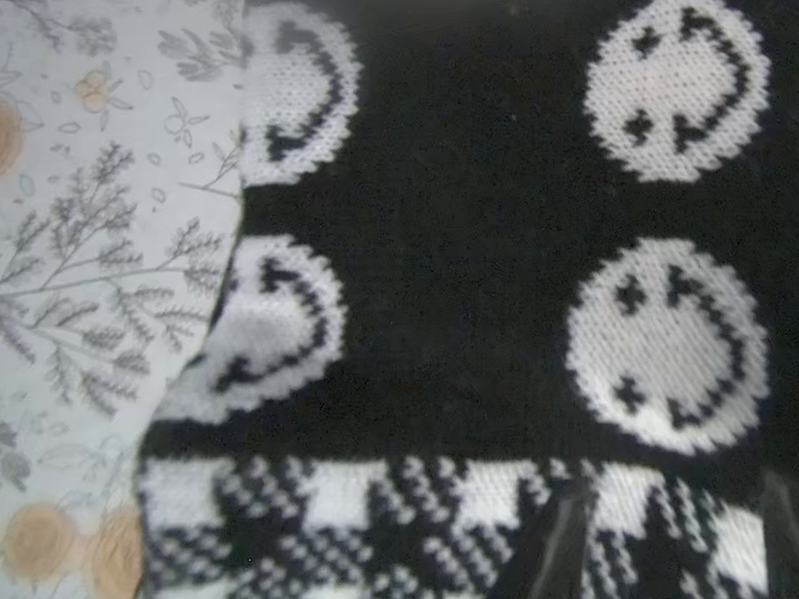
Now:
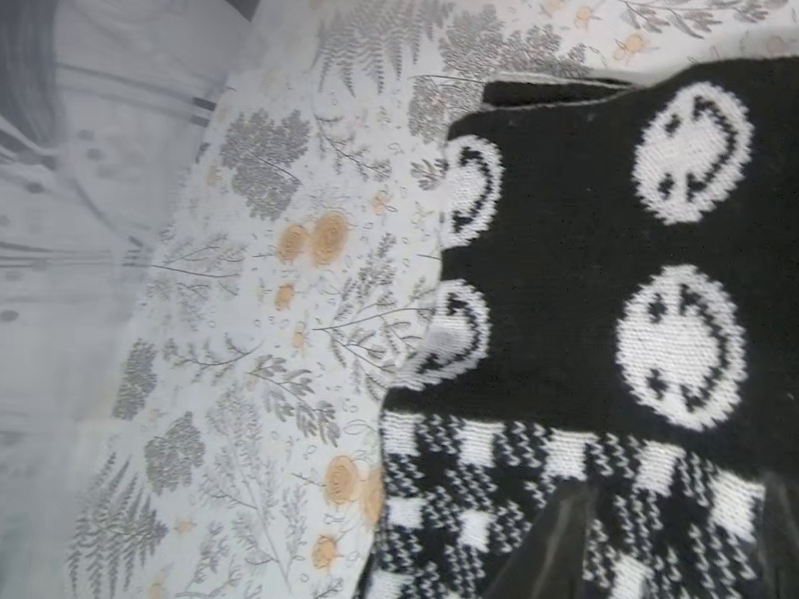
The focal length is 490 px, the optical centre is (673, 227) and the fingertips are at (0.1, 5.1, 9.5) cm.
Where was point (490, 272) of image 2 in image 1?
[343, 228]
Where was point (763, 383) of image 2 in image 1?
[791, 400]
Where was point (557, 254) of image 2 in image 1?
[464, 208]
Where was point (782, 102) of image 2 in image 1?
out of view
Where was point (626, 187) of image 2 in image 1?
[575, 121]
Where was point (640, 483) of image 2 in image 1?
[599, 521]
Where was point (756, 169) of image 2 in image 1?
[776, 120]
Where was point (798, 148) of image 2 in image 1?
out of view
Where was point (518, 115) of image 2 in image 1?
out of view
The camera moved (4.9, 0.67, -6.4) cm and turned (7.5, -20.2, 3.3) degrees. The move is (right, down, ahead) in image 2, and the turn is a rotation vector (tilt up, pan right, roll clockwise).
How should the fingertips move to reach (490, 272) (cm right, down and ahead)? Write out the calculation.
In image 1: (343, 228)
Lens distortion: small
Without the rotation = (343, 228) rotated by (-7.5, 20.2, -3.3) degrees = (553, 300)
Shift in x = 553 - 490 = 63 px
Pixels from centre = 553 - 673 = -120 px
Depth = (focal length * move right - pixels from centre * move ahead) / shift = (490 * 4.9 - (-120) * (-6.4)) / 63 = (2401 - 768) / 63 = 1633 / 63 = 25.9 cm
Right of the camera ≈ -9.7 cm
Down from the camera ≈ 2.2 cm
From the fingertips = (right, down, depth) - fingertips = (-9.7, 2.2, 25.9) - (0.1, 5.1, 9.5) = (-9.8, -2.9, 16.4) cm
Between the fingers? no
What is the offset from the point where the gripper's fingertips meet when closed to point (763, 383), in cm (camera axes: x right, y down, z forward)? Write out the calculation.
In image 1: (791, 400)
Lens distortion: small
Without the rotation = (791, 400) rotated by (-7.5, 20.2, -3.3) degrees = (1032, 502)
Shift in x = 1032 - 763 = 269 px
Pixels from centre = 1032 - 673 = 359 px
Depth = (focal length * move right - pixels from centre * move ahead) / shift = (490 * 4.9 - 359 * (-6.4)) / 269 = (2401 - (-2297.6)) / 269 = 4698.6 / 269 = 17.5 cm
Right of the camera ≈ 3.2 cm
Down from the camera ≈ 5.2 cm
From the fingertips = (right, down, depth) - fingertips = (3.2, 5.2, 17.5) - (0.1, 5.1, 9.5) = (3.1, 0.1, 8.0) cm
Between the fingers? no
